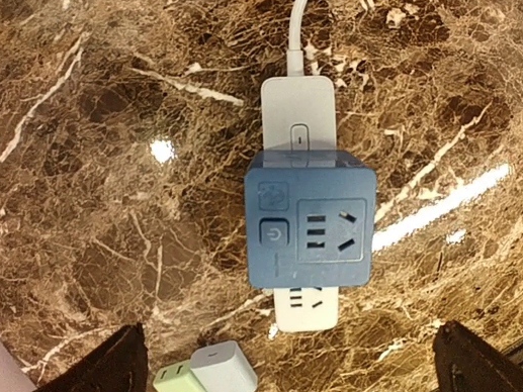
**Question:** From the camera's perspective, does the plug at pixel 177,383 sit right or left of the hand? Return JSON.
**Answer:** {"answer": "left"}

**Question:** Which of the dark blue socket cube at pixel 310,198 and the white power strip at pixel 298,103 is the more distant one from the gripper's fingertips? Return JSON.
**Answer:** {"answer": "white power strip"}

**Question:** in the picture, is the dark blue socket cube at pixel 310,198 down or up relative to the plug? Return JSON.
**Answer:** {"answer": "up"}

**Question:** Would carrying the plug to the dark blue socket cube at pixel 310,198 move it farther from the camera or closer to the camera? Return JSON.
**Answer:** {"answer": "closer"}

